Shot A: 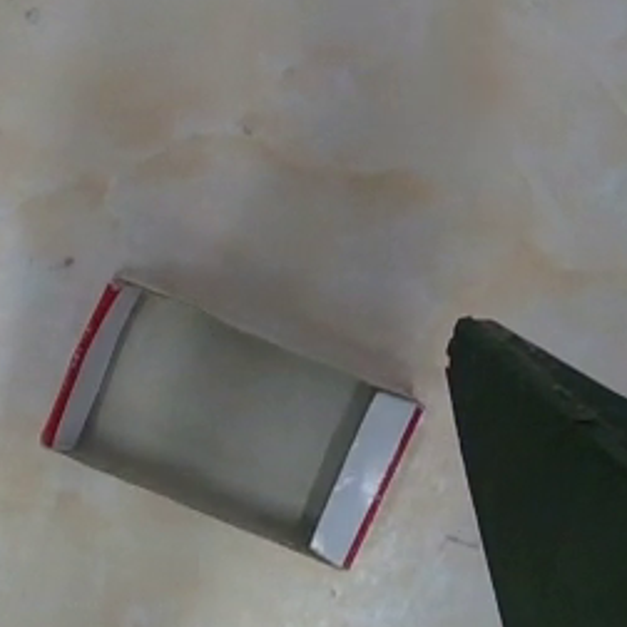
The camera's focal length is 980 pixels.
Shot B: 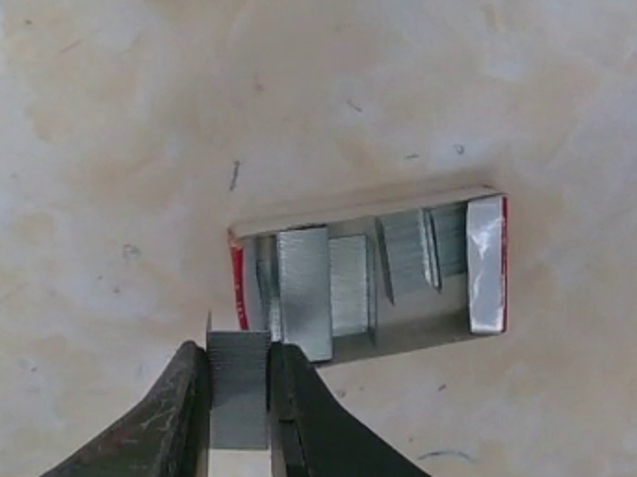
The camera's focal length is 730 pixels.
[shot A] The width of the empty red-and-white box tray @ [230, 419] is 3.8 cm.
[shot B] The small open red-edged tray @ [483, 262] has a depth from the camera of 18.3 cm.
